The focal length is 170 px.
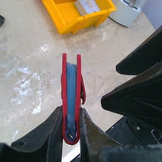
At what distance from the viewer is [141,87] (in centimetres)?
12.5

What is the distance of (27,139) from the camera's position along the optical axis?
3.04 inches

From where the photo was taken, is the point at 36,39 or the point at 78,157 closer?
the point at 78,157

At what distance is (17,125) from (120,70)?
26.3 cm

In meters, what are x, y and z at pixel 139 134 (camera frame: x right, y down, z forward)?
(0.163, 0.150, 0.455)

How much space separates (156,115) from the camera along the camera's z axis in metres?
0.14

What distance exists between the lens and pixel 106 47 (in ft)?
1.72

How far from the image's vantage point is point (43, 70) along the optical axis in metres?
0.41

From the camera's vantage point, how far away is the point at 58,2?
0.49 meters

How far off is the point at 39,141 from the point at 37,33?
410mm

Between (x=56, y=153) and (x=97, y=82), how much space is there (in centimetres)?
38.6

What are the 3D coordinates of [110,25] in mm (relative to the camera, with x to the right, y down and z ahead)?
(102, -189, 564)

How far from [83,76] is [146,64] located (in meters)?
0.28

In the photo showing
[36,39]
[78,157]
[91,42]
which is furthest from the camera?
[91,42]

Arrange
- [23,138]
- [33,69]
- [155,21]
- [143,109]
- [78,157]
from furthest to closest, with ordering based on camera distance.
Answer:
[155,21] → [33,69] → [78,157] → [143,109] → [23,138]

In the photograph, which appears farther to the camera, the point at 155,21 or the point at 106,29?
the point at 155,21

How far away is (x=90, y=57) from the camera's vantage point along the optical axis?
0.49 meters

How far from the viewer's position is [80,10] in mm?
508

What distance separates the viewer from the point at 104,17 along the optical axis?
483mm

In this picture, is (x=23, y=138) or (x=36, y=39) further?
(x=36, y=39)

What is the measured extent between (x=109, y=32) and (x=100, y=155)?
21.80 inches

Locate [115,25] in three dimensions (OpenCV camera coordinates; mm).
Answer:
(119, -194, 573)

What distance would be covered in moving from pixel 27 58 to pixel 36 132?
1.146ft
